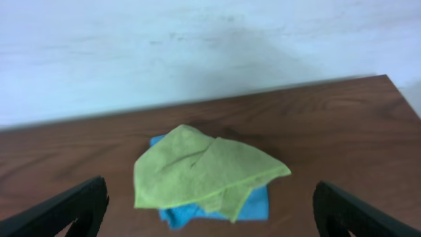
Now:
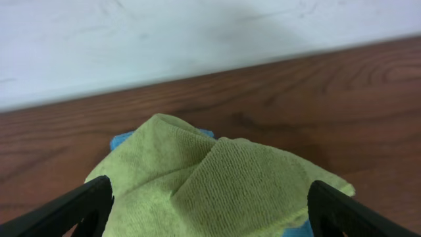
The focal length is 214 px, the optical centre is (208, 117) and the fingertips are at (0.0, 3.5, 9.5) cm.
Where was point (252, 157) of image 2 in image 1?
[232, 148]
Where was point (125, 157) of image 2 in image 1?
[161, 149]
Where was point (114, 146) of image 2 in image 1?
[153, 143]
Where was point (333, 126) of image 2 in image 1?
[287, 136]
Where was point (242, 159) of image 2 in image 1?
[227, 149]
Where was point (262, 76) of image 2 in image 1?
[245, 103]
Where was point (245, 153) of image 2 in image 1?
[229, 146]
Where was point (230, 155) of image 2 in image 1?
[221, 147]
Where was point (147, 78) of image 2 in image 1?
[170, 101]
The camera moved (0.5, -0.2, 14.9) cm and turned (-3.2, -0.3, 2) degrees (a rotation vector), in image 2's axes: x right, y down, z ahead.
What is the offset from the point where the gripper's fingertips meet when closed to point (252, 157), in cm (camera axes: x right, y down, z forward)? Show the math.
Same point in image 1: (232, 148)
Lens distortion: small
Corrected for the turn = (232, 148) rotated by (3.2, 0.3, -2) degrees = (234, 135)
Shift in y = 135 − 157 = -22 px
Pixels from centre = 135 − 117 = 18 px
Depth = (focal length × move down − pixels from centre × move ahead) / shift = (214 × (-0.2) − 18 × 14.9) / (-22) = (-42.8 − 268.2) / (-22) = -311 / (-22) = 14.1 cm
Right of the camera = (x − centre x) × depth / focal length = (252 − 208) × 14.1 / 214 = 2.9 cm
Down from the camera = (y − centre y) × depth / focal length = (157 − 117) × 14.1 / 214 = 2.6 cm
Offset = (right, down, depth) − fingertips = (2.9, 2.6, 14.1) − (0.0, 3.5, 9.5) = (2.9, -0.9, 4.6) cm
Would closing now pinch that exact spot? no
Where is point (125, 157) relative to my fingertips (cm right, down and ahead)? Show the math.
Same point in image 1: (161, 149)
Lens distortion: small
Corrected for the turn = (161, 149) rotated by (3.2, 0.3, -2) degrees = (163, 138)
Shift in x = 163 − 125 = 38 px
Pixels from centre = 163 − 208 = -45 px
Depth = (focal length × move right − pixels from centre × move ahead) / shift = (214 × 0.5 − (-45) × 14.9) / 38 = (107 − (-670.5)) / 38 = 777.5 / 38 = 20.5 cm
Right of the camera = (x − centre x) × depth / focal length = (125 − 208) × 20.5 / 214 = -8.0 cm
Down from the camera = (y − centre y) × depth / focal length = (157 − 117) × 20.5 / 214 = 3.8 cm
Offset = (right, down, depth) − fingertips = (-8.0, 3.8, 20.5) − (0.0, 3.5, 9.5) = (-8.0, 0.3, 11.0) cm
Would closing now pinch that exact spot? no
